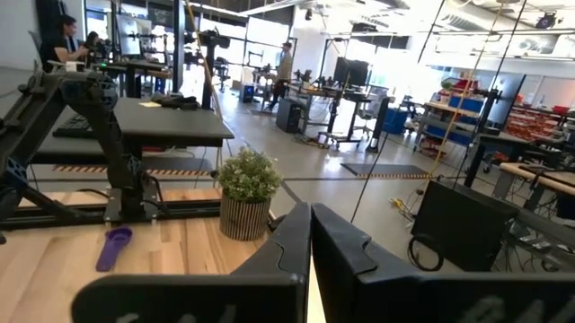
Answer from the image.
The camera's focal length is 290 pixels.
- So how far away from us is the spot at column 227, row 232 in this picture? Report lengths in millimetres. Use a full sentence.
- In camera coordinates, the spot at column 227, row 232 has a depth of 779mm.
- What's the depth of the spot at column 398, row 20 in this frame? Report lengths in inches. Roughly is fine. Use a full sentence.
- In this image, the depth of the spot at column 398, row 20 is roughly 200in.
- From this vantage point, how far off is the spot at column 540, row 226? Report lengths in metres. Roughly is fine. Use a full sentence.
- The estimated depth of the spot at column 540, row 226 from the camera is 2.12m.
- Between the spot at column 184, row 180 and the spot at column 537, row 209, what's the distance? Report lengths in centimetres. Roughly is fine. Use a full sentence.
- The direct distance between the spot at column 184, row 180 and the spot at column 537, row 209 works out to 313cm.
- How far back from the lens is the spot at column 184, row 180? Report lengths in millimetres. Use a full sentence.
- The spot at column 184, row 180 has a depth from the camera of 2935mm.
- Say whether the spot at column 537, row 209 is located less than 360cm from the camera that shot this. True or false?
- True.
